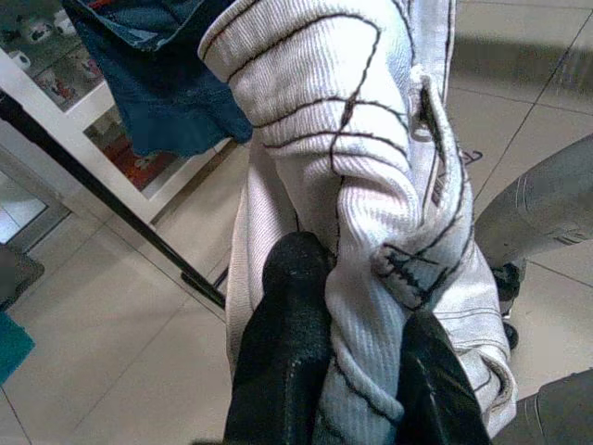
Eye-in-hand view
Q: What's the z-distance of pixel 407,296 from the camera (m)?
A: 0.061 metres or so.
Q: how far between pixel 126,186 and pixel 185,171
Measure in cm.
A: They're about 21.4 centimetres apart.
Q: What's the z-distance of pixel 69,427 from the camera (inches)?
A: It's roughly 36.8 inches from the lens.
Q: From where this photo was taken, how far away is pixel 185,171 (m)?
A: The depth is 1.242 metres.
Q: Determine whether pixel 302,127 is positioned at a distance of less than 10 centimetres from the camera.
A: yes
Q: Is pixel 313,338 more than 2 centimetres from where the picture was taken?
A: yes
